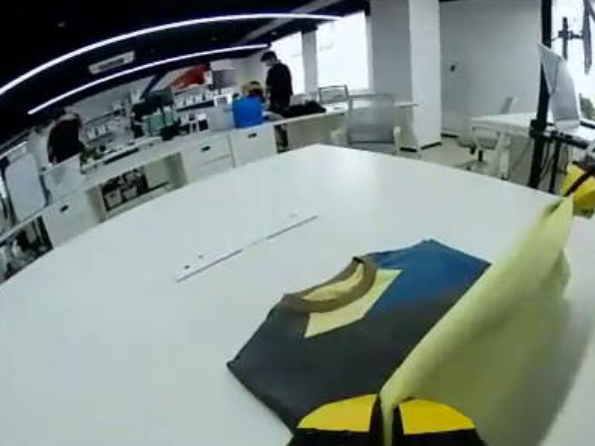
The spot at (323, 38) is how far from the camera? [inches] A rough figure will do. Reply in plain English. Measured from the camera, the spot at (323, 38) is 215 inches away.
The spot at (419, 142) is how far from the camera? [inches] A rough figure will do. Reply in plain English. Measured from the camera, the spot at (419, 142) is 164 inches away.
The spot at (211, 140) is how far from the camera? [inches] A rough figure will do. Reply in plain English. Measured from the camera, the spot at (211, 140) is 92 inches away.
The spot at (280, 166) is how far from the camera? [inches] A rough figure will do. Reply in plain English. Measured from the camera, the spot at (280, 166) is 41 inches away.
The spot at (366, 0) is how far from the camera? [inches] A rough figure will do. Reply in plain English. Measured from the camera, the spot at (366, 0) is 171 inches away.
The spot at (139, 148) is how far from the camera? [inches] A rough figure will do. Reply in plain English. Measured from the camera, the spot at (139, 148) is 169 inches away.
